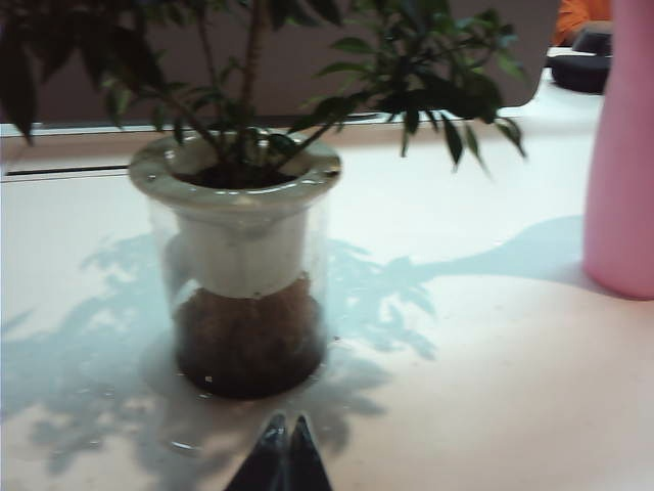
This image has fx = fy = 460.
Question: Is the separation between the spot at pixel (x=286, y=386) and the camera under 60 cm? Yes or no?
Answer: Yes

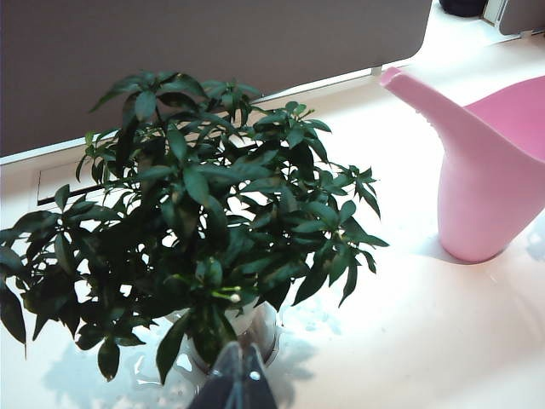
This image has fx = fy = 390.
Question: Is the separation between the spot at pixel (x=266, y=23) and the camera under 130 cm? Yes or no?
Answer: Yes

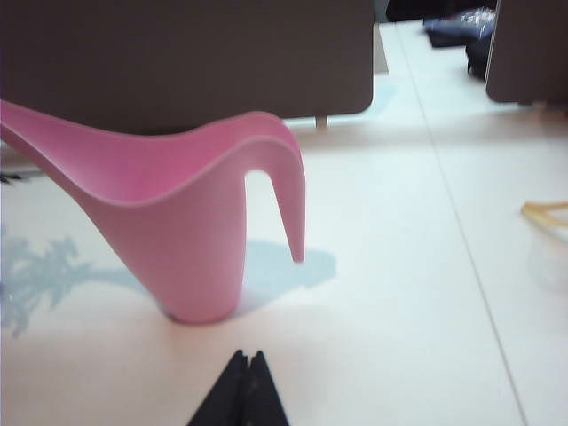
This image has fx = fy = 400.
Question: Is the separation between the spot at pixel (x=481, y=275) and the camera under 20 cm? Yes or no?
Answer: No

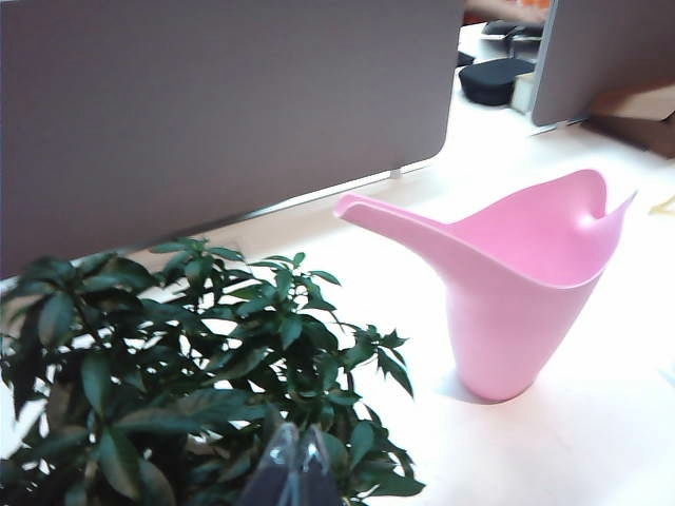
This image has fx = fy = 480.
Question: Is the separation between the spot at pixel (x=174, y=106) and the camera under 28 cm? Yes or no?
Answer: No

